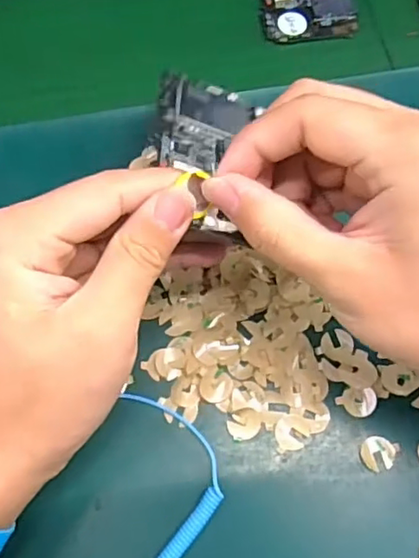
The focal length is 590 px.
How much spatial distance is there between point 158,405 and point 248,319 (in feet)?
0.22

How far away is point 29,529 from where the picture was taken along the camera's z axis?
288 millimetres

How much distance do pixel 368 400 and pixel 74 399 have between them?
0.17 metres

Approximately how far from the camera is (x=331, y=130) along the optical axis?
20.5cm

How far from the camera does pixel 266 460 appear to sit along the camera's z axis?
29.9 centimetres

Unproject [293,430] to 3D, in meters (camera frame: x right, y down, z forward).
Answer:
(0.044, 0.078, 0.302)

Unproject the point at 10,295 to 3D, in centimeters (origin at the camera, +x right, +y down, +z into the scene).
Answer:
(-6.8, 0.6, 20.4)

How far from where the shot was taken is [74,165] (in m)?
0.37

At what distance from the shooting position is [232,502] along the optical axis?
29.4 cm

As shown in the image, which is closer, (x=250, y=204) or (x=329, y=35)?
(x=250, y=204)

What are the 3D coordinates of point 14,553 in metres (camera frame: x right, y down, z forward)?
(-0.093, 0.130, 0.284)

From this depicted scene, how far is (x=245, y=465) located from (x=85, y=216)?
0.16 m

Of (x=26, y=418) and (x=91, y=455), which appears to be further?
(x=91, y=455)

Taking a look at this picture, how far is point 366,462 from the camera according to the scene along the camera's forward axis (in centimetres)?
29.9

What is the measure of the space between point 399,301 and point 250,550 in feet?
0.51

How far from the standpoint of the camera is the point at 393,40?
15.73 inches

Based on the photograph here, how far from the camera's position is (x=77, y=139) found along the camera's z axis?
0.36 m

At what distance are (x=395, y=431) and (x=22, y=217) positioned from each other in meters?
0.21

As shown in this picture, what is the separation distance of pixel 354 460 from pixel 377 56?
266 mm

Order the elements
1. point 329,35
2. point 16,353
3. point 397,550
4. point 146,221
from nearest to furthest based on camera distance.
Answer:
1. point 16,353
2. point 146,221
3. point 397,550
4. point 329,35

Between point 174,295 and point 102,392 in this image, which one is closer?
point 102,392

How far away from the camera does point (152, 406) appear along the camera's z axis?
308 millimetres

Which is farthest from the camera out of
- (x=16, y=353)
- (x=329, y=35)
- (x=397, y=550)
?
(x=329, y=35)
